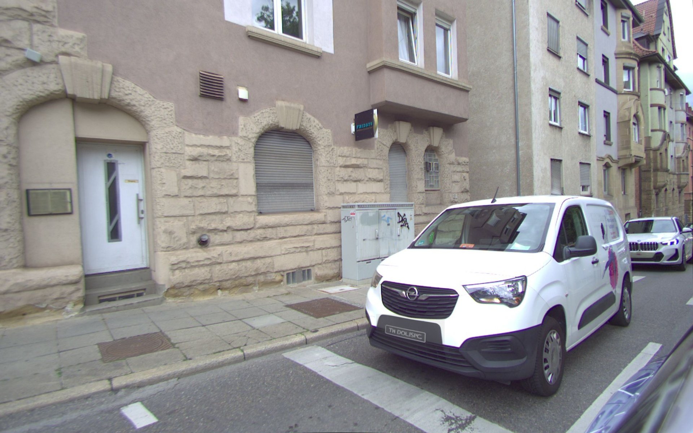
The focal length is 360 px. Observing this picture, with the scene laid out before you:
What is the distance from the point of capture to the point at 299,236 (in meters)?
7.47

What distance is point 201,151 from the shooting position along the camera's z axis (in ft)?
20.4

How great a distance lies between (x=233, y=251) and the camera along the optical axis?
21.2ft

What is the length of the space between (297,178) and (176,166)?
2572 mm

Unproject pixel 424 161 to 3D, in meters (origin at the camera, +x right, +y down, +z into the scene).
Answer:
(2.36, -1.40, 10.26)

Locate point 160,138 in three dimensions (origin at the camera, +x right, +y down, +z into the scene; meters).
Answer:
(-2.94, -1.15, 5.83)

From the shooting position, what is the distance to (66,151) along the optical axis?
17.0 feet

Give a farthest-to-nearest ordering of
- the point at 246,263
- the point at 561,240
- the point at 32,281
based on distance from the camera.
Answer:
the point at 246,263, the point at 32,281, the point at 561,240

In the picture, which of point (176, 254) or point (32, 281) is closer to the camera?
point (32, 281)

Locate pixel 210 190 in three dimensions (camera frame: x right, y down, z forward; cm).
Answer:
(-231, -37, 631)

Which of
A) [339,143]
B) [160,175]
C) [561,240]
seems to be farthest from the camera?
[339,143]

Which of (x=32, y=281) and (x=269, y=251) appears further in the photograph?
(x=269, y=251)

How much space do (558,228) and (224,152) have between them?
5.31 meters

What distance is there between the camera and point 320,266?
25.3ft

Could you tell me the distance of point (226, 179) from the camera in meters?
6.51

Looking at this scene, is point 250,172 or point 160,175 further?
point 250,172

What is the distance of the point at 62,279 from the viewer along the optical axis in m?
4.90

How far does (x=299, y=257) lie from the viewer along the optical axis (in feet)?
24.3

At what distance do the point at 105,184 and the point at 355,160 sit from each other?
5.00 m

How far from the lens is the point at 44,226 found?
5014 millimetres

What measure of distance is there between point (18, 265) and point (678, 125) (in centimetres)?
5060

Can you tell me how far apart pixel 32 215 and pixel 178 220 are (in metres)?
1.86

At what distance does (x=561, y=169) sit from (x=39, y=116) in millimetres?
18745
